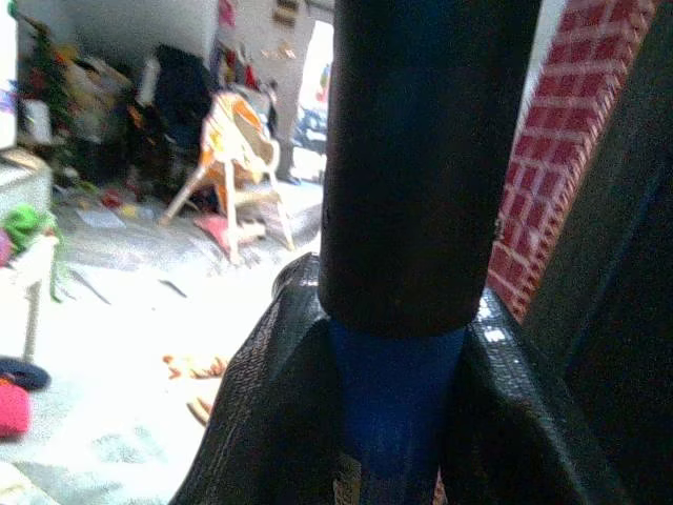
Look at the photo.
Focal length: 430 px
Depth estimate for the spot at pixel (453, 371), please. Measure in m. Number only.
0.064
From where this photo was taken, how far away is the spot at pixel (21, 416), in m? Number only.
1.004
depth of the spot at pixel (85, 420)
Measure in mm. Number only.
1085
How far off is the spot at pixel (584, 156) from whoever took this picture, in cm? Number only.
61.5
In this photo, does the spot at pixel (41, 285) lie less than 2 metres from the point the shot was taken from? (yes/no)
yes
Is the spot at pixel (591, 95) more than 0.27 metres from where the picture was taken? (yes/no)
yes
